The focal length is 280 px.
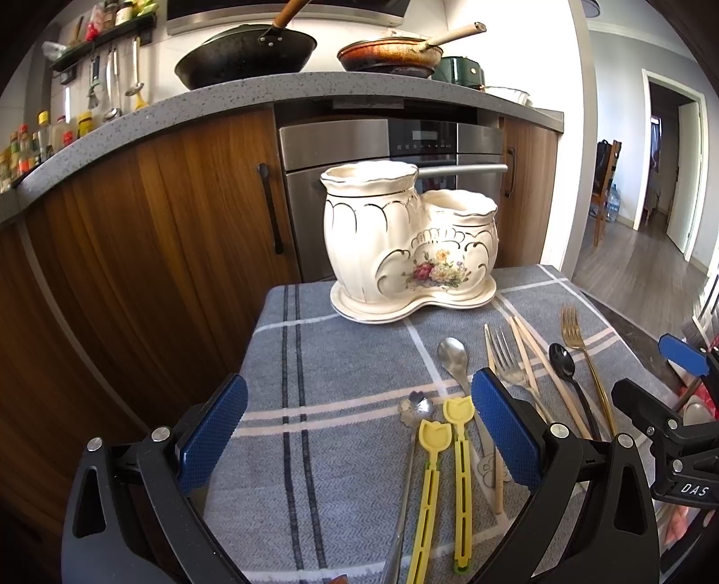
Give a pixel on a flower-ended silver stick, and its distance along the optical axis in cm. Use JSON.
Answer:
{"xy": [416, 409], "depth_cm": 20.1}

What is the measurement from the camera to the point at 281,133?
360 mm

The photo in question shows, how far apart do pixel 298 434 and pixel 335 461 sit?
37 mm

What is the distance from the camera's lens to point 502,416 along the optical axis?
0.081 metres

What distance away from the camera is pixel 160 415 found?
1.504ft

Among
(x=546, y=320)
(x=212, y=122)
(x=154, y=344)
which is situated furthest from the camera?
(x=154, y=344)

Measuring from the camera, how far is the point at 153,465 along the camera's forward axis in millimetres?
47

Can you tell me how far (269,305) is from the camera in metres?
0.332

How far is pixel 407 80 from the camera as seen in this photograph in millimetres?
377

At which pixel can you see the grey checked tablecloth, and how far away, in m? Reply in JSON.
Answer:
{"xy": [315, 360], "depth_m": 0.255}

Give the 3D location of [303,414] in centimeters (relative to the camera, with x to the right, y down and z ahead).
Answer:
(-4.5, 9.4, 20.4)

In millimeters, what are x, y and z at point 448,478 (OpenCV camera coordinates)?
(59, 122, 150)

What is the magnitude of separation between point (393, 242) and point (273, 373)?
0.159m

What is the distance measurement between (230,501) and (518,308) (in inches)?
13.49

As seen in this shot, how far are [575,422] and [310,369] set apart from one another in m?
0.244

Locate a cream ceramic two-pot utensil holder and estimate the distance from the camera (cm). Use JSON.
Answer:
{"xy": [405, 243], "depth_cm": 22.3}

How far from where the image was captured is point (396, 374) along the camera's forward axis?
0.233 meters

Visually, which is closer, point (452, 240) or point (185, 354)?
point (452, 240)

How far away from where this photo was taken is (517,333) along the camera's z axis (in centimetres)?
25.4

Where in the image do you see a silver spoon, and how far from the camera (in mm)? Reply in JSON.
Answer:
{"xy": [454, 355], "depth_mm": 237}

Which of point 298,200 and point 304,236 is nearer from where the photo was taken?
point 298,200
